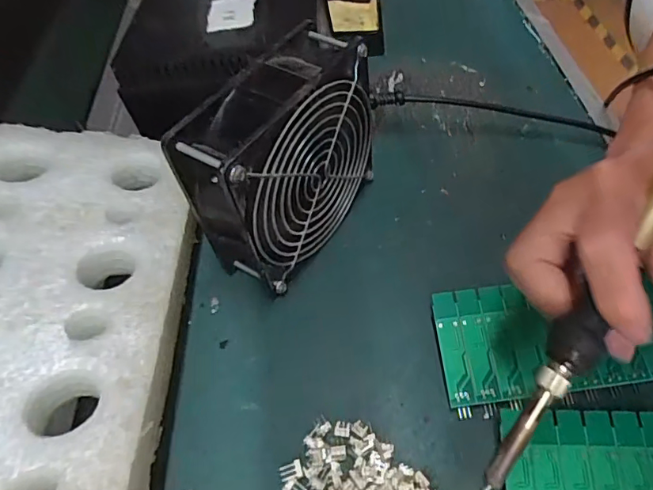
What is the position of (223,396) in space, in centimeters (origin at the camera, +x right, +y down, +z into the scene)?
(-5.4, 8.1, 28.3)

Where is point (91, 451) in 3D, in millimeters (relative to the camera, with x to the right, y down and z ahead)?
(-90, 79, 213)

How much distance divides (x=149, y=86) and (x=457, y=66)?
0.261 meters

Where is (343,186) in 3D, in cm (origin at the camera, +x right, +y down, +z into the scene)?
(1.2, -3.9, 31.3)

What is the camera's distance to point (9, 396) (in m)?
0.224

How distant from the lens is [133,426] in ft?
0.721

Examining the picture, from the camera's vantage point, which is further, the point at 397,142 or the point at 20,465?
the point at 397,142

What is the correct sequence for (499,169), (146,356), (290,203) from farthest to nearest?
(499,169), (290,203), (146,356)

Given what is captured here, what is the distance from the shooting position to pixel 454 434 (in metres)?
0.253

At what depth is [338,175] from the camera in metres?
0.300

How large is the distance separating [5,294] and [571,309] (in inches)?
10.16

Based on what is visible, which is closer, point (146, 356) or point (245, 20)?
point (146, 356)

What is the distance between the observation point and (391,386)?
0.274m

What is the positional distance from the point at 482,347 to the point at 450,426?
4.5 centimetres

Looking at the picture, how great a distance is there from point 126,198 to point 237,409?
5.33 inches

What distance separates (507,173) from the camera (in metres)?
0.350

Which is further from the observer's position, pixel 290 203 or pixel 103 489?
pixel 290 203

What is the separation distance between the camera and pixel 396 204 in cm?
33.9

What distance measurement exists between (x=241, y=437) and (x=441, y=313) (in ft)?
0.410

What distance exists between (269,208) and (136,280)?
7.6cm

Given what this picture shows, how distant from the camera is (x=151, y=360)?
0.239 m

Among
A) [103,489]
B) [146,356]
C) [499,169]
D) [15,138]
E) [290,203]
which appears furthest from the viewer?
[499,169]

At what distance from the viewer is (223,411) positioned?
10.96 inches
